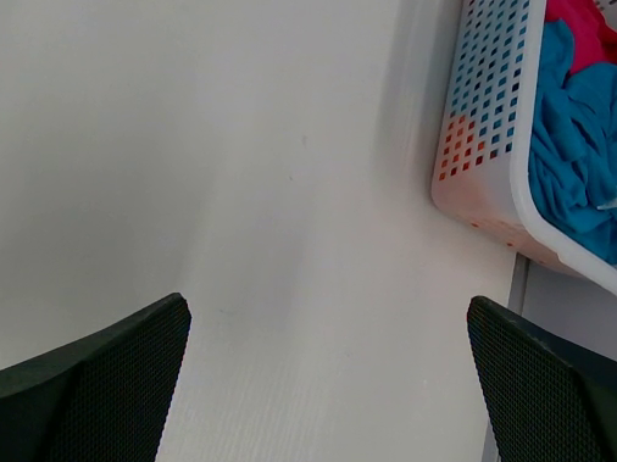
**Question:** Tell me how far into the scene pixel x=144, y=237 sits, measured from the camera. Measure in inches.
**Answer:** 10.0 inches

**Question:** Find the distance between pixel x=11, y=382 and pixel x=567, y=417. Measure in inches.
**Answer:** 3.8 inches

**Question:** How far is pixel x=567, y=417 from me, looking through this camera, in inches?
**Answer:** 3.2 inches

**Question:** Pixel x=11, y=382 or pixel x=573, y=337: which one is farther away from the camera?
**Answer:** pixel x=573, y=337

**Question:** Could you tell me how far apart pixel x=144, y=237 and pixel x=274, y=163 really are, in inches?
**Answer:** 3.6 inches

